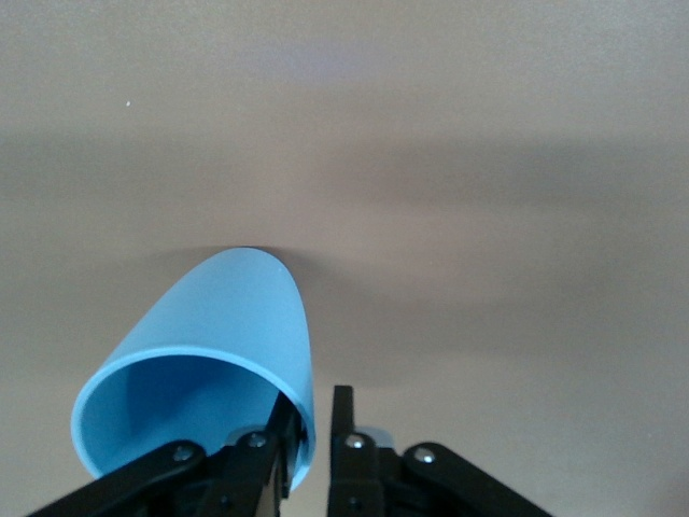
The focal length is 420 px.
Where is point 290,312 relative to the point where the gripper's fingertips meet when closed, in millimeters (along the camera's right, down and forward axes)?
(-14, -37, 16)

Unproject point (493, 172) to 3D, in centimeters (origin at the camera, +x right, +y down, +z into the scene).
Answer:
(7.3, -4.3, 20.6)

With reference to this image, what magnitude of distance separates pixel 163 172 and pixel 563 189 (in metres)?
0.20

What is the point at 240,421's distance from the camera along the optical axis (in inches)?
7.32

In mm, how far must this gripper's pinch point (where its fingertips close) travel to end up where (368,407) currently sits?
113

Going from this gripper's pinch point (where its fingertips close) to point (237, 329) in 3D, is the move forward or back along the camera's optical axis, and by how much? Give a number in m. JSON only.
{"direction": "back", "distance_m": 0.023}

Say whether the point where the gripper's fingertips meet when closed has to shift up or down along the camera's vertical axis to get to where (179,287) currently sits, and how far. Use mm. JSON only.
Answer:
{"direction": "up", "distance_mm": 49}

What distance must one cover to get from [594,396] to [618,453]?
0.06 m

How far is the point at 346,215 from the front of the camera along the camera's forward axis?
21.5cm

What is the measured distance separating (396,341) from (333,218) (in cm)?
8.5

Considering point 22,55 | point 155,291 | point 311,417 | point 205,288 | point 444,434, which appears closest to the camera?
point 311,417

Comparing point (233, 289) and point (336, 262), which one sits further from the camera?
point (336, 262)

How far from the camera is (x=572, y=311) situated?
239mm

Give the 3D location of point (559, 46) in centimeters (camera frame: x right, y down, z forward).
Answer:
(9.4, -9.5, 18.3)

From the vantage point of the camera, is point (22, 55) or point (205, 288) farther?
point (22, 55)

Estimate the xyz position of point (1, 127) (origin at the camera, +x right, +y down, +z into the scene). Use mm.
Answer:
(-165, -63, 197)

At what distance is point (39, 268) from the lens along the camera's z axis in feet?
0.75

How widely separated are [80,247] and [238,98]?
11.9 cm

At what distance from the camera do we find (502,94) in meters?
0.19

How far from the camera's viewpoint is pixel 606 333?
0.804 feet

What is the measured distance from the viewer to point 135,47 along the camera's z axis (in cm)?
18.3

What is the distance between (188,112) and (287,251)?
0.08 meters

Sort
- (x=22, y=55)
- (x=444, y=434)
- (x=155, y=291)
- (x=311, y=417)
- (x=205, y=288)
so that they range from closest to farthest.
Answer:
(x=311, y=417) → (x=205, y=288) → (x=22, y=55) → (x=155, y=291) → (x=444, y=434)

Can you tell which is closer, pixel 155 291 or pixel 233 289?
pixel 233 289

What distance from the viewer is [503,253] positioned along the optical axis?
0.735ft

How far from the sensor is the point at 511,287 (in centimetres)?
23.2
